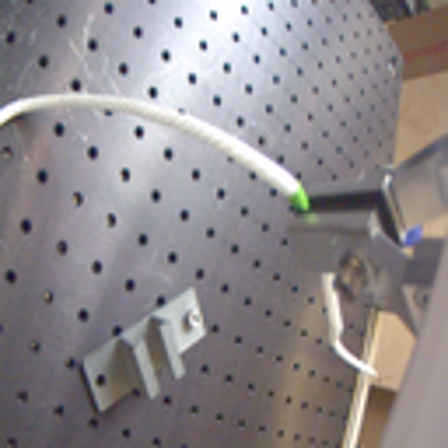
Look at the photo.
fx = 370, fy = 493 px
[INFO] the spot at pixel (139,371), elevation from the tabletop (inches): 1.0
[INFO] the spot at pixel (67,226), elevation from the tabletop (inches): 0.0
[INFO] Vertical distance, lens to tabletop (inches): 9.2
